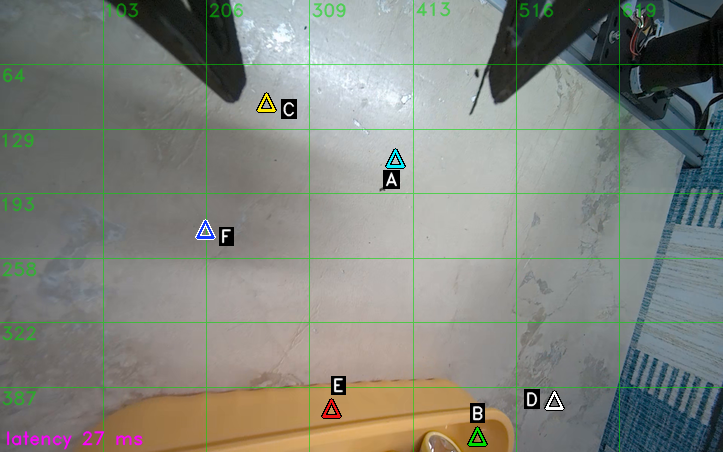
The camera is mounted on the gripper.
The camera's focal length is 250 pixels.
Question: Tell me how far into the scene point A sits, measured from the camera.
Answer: 23 centimeters.

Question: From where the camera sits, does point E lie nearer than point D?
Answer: Yes.

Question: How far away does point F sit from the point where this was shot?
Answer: 18 centimeters.

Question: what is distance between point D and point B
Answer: 23 centimeters.

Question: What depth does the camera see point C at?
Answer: 18 centimeters.

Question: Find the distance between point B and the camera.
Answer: 28 centimeters.

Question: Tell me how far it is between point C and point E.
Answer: 22 centimeters.

